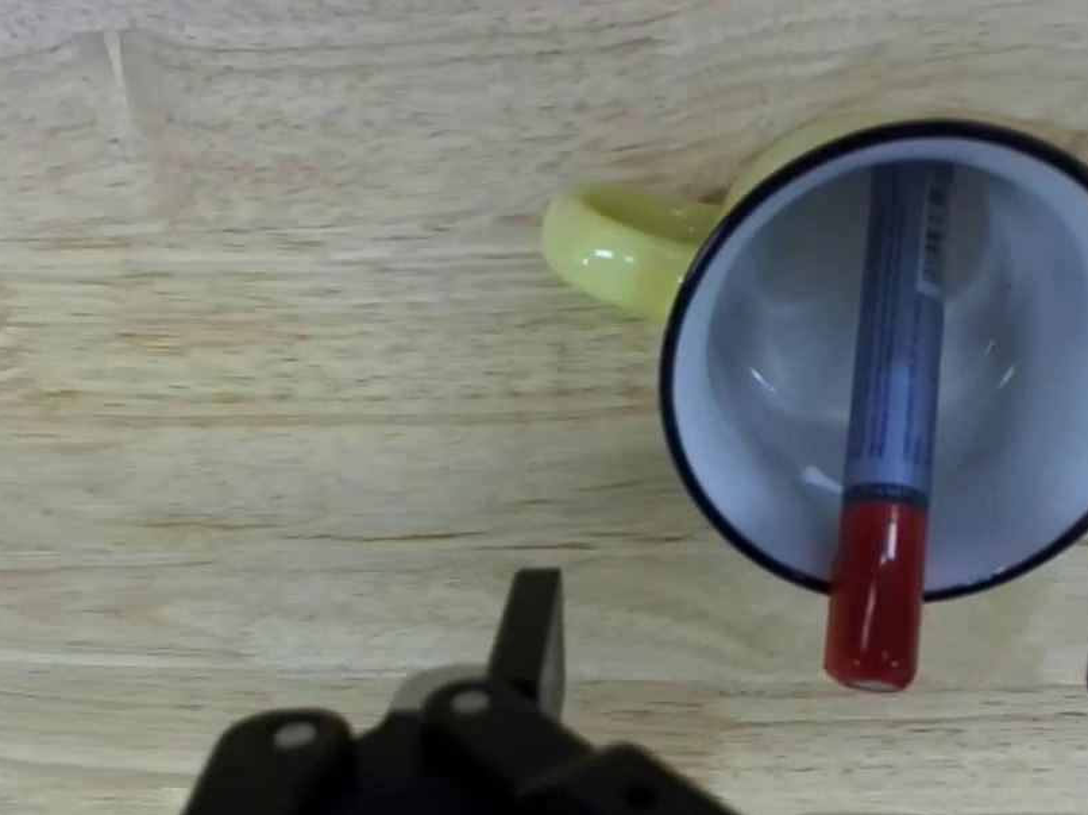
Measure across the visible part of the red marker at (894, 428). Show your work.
Physical size: about 1.7 cm
Endpoints: (849, 425), (934, 432)
Size in the image = sqrt((934 - 849)^2 + (432 - 425)^2) = 85 px
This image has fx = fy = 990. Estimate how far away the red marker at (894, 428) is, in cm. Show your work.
Depth = focal length * physical size / size in the image = 990 * 1.7 / 85 = 19.8 cm
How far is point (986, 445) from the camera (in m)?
0.216
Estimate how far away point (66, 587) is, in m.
0.335
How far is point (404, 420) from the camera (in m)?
0.296
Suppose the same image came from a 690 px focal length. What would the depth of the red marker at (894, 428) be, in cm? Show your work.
Depth = focal length * physical size / size in the image = 690 * 1.7 / 85 = 13.8 cm
